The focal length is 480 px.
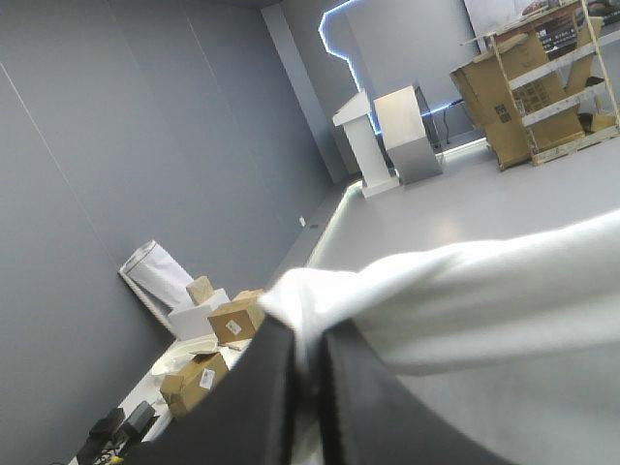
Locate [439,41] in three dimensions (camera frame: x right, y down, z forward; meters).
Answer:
(1.273, -1.606, 4.614)

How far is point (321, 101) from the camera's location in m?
5.110

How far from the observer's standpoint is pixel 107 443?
137.2 cm

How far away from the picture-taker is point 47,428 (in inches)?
66.67

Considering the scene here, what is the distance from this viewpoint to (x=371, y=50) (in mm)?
4779

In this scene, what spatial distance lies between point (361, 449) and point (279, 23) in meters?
5.277

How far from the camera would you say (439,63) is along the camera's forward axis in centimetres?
468.2

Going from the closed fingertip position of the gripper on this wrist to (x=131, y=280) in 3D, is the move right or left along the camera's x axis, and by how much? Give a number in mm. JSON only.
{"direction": "left", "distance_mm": 811}

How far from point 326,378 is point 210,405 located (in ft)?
0.083

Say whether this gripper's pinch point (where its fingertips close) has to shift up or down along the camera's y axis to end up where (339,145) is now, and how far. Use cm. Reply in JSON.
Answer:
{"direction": "up", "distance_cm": 72.8}

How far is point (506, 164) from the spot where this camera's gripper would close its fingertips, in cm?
439.4

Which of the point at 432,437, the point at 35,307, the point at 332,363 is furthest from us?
the point at 35,307

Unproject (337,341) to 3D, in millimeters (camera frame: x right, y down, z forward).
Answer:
(6, 26, 94)

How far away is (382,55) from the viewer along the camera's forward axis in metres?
4.770

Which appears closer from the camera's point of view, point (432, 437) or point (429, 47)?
point (432, 437)

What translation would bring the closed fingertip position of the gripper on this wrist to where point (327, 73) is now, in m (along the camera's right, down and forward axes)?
(0.225, -1.450, 4.890)

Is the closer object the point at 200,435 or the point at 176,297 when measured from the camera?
the point at 200,435

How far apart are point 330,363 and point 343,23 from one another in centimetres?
504.6

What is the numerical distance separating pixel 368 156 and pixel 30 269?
3.736m

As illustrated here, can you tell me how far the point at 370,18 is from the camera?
468.9cm

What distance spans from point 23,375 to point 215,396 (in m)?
1.950

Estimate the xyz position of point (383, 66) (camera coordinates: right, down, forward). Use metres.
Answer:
(0.767, -1.422, 4.793)

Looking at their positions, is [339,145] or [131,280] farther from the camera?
[339,145]

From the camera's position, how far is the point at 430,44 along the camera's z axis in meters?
4.636

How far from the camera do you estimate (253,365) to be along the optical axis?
0.086 metres

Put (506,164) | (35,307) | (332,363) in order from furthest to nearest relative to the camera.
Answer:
(506,164)
(35,307)
(332,363)
